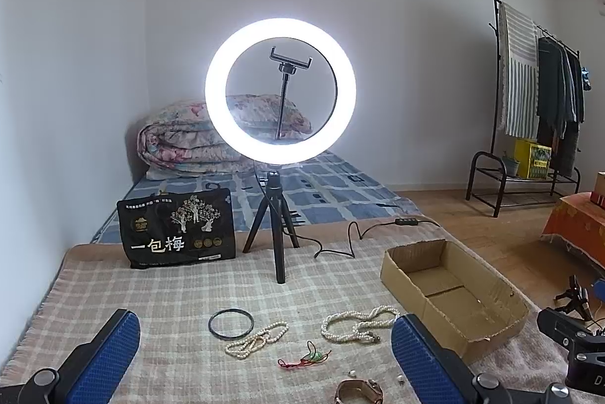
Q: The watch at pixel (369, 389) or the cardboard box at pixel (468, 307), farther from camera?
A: The cardboard box.
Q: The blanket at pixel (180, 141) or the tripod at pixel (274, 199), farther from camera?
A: The blanket.
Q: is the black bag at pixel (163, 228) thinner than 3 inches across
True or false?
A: False.
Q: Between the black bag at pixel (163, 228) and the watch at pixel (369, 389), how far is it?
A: 46.9 centimeters.
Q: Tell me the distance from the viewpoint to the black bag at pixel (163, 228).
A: 58.9 centimeters.
